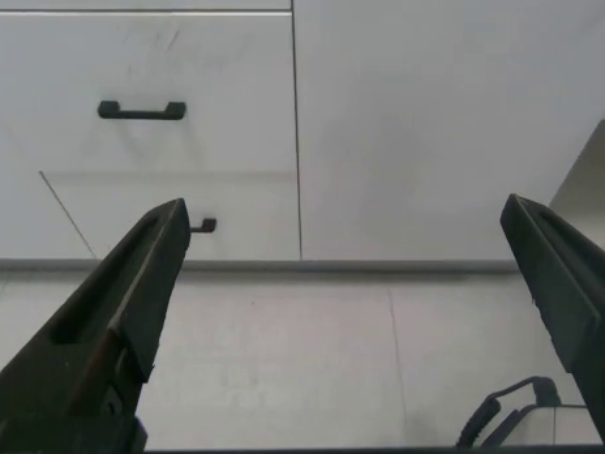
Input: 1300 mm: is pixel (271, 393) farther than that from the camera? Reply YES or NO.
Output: NO.
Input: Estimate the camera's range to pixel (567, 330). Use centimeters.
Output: ~9.2 cm.
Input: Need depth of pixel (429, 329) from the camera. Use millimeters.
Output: ~769 mm.
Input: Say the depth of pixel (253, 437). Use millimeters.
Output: ~667 mm.
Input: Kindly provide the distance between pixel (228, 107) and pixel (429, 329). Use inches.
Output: ~20.6 in.
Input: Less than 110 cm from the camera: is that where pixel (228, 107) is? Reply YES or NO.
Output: YES.
